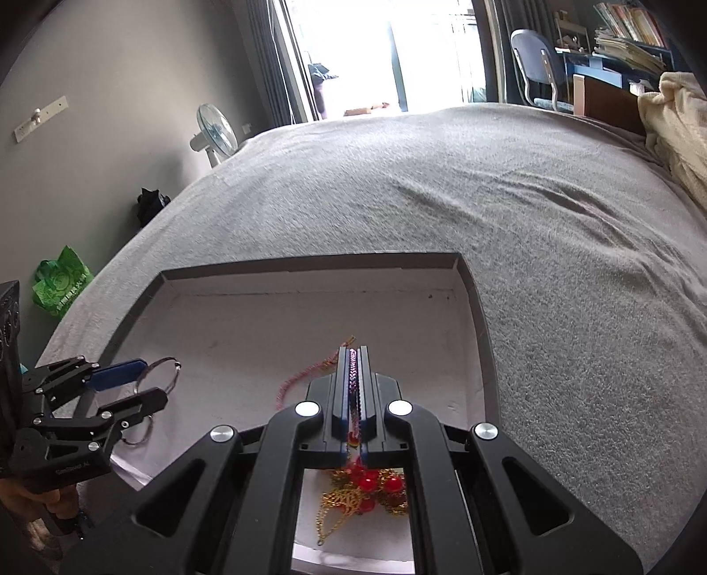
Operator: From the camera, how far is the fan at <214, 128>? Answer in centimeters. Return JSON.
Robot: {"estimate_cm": 129.9}
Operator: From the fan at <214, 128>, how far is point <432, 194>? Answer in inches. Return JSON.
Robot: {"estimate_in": 63.4}
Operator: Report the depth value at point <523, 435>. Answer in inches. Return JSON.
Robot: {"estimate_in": 4.4}
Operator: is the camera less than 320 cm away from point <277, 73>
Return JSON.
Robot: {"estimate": true}
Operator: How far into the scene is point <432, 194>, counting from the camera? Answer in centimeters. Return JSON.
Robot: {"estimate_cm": 30.8}
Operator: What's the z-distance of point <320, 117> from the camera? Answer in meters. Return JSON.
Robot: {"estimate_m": 2.266}
